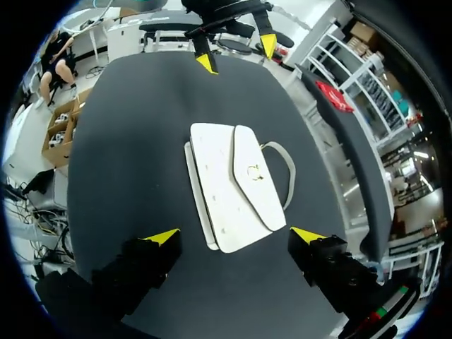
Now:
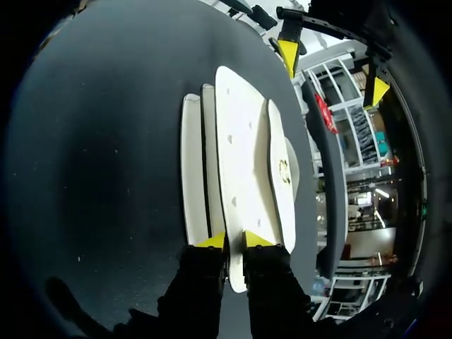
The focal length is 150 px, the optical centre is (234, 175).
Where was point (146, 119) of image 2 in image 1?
[163, 167]
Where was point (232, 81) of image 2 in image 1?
[200, 131]
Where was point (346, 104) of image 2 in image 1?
[354, 76]
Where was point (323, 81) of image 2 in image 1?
[326, 62]
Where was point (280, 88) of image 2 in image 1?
[266, 98]
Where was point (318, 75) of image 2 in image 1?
[318, 58]
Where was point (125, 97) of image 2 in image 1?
[147, 158]
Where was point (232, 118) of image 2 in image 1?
[203, 155]
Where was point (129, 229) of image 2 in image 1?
[165, 227]
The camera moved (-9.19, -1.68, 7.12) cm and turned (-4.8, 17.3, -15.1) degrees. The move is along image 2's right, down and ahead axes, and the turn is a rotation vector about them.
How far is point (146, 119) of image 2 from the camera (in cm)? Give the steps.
In image 1: (163, 167)
Lens distortion: too large to triangulate
Depth: about 11.7 cm
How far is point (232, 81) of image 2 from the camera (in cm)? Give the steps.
In image 1: (200, 131)
Lens distortion: too large to triangulate
Depth: about 12.3 cm
